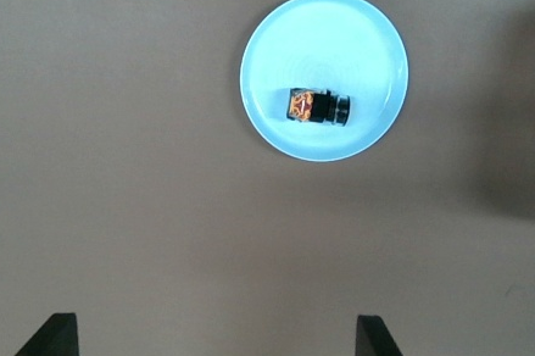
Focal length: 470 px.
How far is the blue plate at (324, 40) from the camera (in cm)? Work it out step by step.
Actual span ≈ 18.5 cm
Opposite edges: (286, 153), (362, 0)
Span in the image = sqrt((362 - 286)^2 + (153 - 0)^2) = 171 px
Depth = focal length * actual span / span in the image = 470 * 18.5 / 171 = 50.8 cm
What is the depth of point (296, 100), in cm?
51.5
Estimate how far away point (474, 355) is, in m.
0.625
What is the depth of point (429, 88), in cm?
54.0
